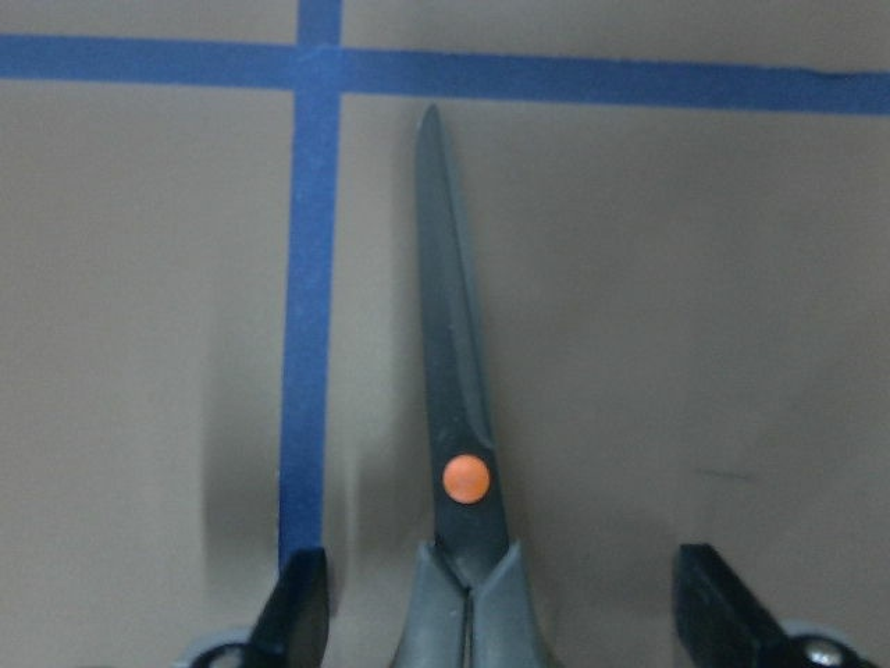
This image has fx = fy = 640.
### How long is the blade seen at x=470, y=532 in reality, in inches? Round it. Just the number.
4

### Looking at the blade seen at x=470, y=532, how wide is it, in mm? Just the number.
13

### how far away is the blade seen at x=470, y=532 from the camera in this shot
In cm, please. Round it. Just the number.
14

